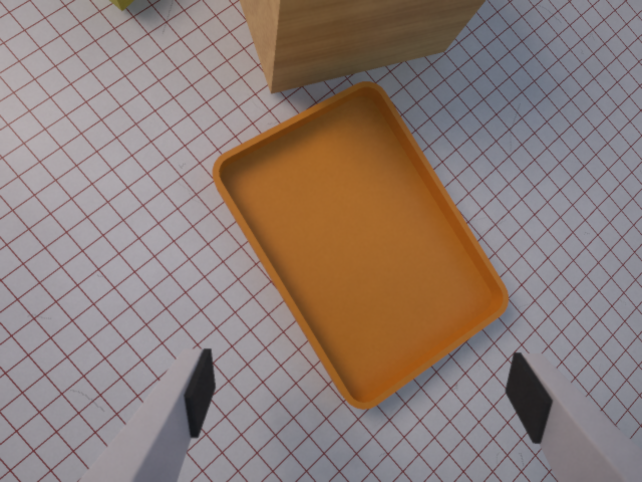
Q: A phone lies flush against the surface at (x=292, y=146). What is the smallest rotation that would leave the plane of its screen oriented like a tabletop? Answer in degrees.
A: 0
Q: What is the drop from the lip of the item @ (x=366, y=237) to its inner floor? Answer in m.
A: 0.008
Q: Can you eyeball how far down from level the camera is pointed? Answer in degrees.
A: 78
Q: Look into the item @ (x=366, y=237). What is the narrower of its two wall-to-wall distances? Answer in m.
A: 0.072
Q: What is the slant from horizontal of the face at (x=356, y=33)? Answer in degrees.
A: 90
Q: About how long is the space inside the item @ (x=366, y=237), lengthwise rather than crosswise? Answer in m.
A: 0.102
